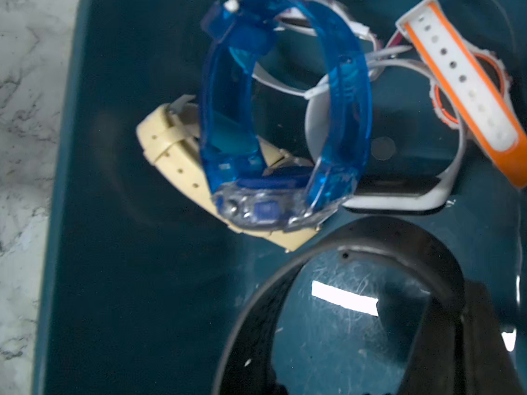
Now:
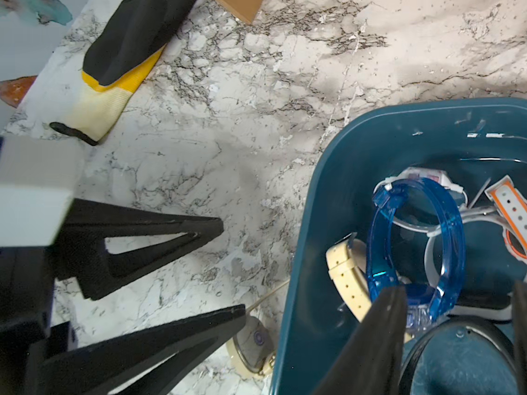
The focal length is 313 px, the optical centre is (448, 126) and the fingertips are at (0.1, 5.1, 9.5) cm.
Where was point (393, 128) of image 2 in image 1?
out of view
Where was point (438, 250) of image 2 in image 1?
[326, 111]
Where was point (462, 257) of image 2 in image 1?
[366, 123]
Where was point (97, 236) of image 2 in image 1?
out of view
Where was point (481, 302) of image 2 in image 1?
[393, 188]
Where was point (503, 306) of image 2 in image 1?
[425, 191]
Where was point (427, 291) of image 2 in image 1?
[306, 170]
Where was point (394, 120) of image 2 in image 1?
out of view
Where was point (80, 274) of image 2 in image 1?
out of view
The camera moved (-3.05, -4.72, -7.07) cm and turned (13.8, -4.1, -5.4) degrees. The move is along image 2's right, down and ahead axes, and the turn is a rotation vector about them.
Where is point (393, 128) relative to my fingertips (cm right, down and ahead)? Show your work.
In image 1: out of view, so can't triangulate
Estimated depth ≈ 21.0 cm
Right of the camera = (x - centre x) * depth / focal length = (393 - 448) * 21.0 / 313 = -3.7 cm
Down from the camera = (y - centre y) * depth / focal length = (128 - 126) * 21.0 / 313 = 0.1 cm
From the fingertips = (right, down, depth) - fingertips = (-3.7, 0.1, 21.0) - (0.1, 5.1, 9.5) = (-3.8, -5.0, 11.5) cm
If I closed now, would that point be between the fingertips? no
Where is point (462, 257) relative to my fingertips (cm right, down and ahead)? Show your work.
In image 1: (366, 123)
Lens distortion: small
Without the rotation = (366, 123) rotated by (-13.8, 4.1, 5.4) degrees = (385, 192)
Disparity in x = 385 - 462 = -77 px
Pixels from centre = 385 - 448 = -63 px
Depth = (focal length * move right - pixels from centre * move ahead) / disparity = (313 * (-3.05) - (-63) * (-7.07)) / (-77) = (-954.65 - 445.41) / (-77) = -1400.06 / (-77) = 18.2 cm
Right of the camera ≈ 0.8 cm
Down from the camera ≈ 7.1 cm
From the fingertips = (right, down, depth) - fingertips = (0.8, 7.1, 18.2) - (0.1, 5.1, 9.5) = (0.7, 2.0, 8.7) cm
If I closed now, would that point be between the fingertips? no
